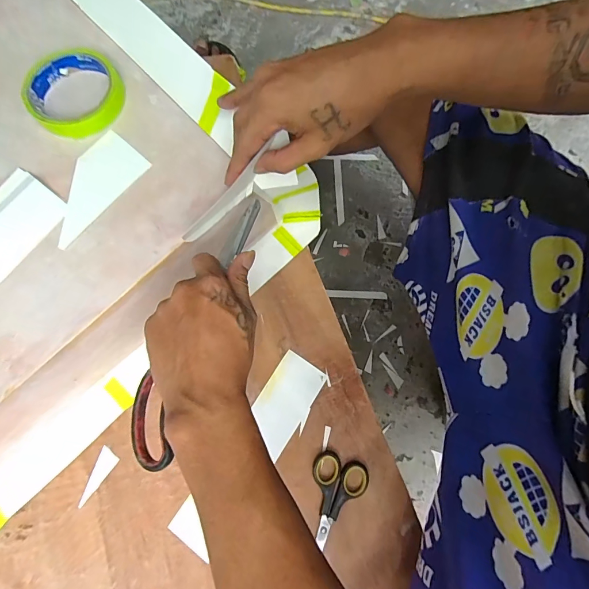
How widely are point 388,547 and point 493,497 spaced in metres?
0.148

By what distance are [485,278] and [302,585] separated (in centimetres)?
30.4

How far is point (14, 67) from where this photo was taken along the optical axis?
0.367 meters

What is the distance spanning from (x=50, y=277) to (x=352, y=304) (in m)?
0.501

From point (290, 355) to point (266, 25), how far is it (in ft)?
2.747

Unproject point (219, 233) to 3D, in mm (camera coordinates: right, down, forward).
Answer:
(-77, -63, 363)

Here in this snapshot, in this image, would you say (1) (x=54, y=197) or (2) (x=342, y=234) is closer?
(1) (x=54, y=197)

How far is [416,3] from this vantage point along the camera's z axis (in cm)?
85.9

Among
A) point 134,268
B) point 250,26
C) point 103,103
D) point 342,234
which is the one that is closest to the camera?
point 134,268

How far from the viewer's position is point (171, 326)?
26.1cm

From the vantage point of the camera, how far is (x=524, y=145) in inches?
14.99

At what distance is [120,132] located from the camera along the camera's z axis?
0.349 meters

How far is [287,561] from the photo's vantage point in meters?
0.183

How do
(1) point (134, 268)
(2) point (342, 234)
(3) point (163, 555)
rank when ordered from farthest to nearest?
(2) point (342, 234)
(3) point (163, 555)
(1) point (134, 268)

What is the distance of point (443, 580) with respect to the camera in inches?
11.55

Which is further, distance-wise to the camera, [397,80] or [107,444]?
[107,444]

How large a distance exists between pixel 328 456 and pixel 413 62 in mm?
376

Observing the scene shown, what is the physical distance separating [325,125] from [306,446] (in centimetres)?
33.4

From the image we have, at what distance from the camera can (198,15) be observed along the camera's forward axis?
0.862 metres

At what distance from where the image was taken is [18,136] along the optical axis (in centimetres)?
34.8

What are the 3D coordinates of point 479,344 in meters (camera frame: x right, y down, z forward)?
(0.181, 0.049, 0.343)

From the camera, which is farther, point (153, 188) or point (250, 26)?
point (250, 26)

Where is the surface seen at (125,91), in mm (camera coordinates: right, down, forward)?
(-173, -207, 358)
